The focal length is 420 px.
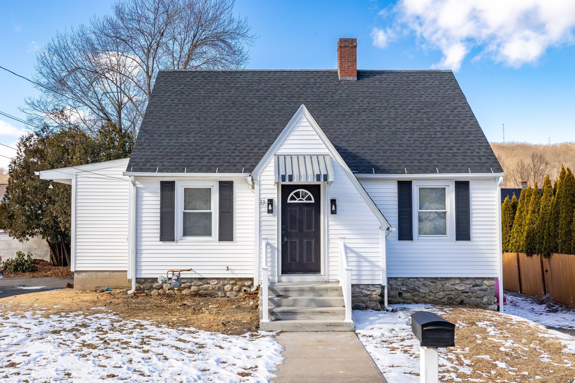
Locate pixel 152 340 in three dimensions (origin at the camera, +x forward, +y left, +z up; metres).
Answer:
(6.68, 2.15, -2.37)

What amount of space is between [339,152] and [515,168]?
6389 cm

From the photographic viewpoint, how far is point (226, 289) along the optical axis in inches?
407

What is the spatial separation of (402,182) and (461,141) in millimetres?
2082

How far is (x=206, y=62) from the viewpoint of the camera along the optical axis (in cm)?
2277

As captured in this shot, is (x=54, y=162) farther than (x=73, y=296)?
Yes

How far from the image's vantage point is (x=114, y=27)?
22.1 meters

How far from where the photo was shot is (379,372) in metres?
5.56

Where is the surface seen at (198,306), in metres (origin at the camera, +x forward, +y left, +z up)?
(9.39, 2.00, -2.58)

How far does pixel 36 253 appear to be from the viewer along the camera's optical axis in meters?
19.1

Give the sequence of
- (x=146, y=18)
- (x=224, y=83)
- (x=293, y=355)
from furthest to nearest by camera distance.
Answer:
1. (x=146, y=18)
2. (x=224, y=83)
3. (x=293, y=355)

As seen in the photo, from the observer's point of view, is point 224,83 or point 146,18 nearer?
point 224,83

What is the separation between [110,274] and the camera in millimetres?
11391

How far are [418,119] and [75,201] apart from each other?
31.7 ft

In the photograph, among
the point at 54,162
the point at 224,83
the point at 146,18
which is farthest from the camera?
the point at 146,18

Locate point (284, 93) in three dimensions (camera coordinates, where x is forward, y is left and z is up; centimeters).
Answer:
(1245, 9, 292)

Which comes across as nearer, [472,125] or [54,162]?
[472,125]

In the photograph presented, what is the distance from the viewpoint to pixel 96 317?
8.09m

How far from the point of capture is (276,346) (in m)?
6.71

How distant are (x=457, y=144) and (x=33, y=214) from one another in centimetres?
1625

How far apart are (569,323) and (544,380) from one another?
20.7 feet

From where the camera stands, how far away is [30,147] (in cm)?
1775

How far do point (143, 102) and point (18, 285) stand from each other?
11245 mm
